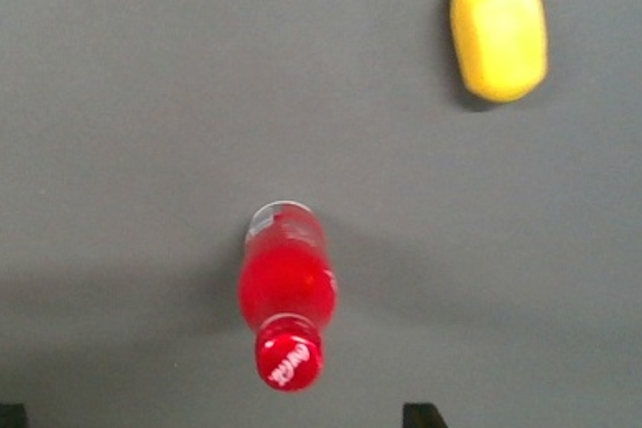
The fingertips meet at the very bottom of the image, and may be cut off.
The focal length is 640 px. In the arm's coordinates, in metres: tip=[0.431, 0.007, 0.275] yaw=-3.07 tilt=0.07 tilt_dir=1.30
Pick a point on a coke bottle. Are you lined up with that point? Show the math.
Coke bottle: pixel (285, 293)
Spot straight below the gripper: (245, 194)
Gap right in the image ~ 0.023 m
Gap up in the image ~ -0.019 m
Image right, in the arm's axes = (cos(yaw), sin(yaw)) = (cos(-3.07), sin(-3.07)) = (-0.997, -0.072)
Image up, in the arm's axes = (-sin(yaw), cos(yaw)) = (0.072, -0.997)
Move = gap right * image right + gap up * image up = 0.023 * (-0.997, -0.072) + (-0.019) * (0.072, -0.997) = (-0.024, 0.017) m
Goal = tip + move = (0.431, 0.007) + (-0.024, 0.017) = (0.407, 0.024) m
Length of the move = sqrt((-0.024)**2 + 0.017**2) = 0.029 m
Lined up (within 0.02 m)? 0.029 >= 0.02, so no
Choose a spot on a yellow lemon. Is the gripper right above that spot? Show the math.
Yellow lemon: pixel (497, 30)
Spot straight below the gripper: (245, 194)
Gap right in the image ~ 0.151 m
Gap up in the image ~ 0.104 m
Image right, in the arm's axes = (cos(yaw), sin(yaw)) = (cos(-3.07), sin(-3.07)) = (-0.997, -0.072)
Image up, in the arm's axes = (-sin(yaw), cos(yaw)) = (0.072, -0.997)
Move = gap right * image right + gap up * image up = 0.151 * (-0.997, -0.072) + 0.104 * (0.072, -0.997) = (-0.143, -0.115) m
Goal = tip + move = (0.431, 0.007) + (-0.143, -0.115) = (0.288, -0.108) m
Length of the move = sqrt((-0.143)**2 + (-0.115)**2) = 0.184 m
Lined up (within 0.02 m)? 0.184 >= 0.02, so no
